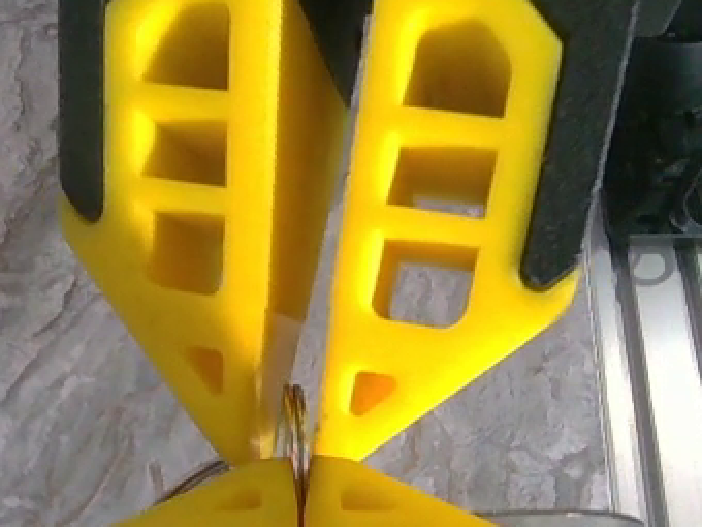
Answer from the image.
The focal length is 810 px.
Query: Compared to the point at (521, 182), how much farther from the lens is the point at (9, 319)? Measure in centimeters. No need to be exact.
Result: Roughly 34 centimetres
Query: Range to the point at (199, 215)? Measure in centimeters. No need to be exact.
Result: Roughly 9 centimetres
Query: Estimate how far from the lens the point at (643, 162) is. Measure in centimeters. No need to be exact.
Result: Roughly 41 centimetres
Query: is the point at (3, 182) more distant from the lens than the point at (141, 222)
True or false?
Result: True
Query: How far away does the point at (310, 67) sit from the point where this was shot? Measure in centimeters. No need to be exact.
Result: Roughly 11 centimetres
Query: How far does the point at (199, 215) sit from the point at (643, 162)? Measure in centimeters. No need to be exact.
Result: Roughly 36 centimetres
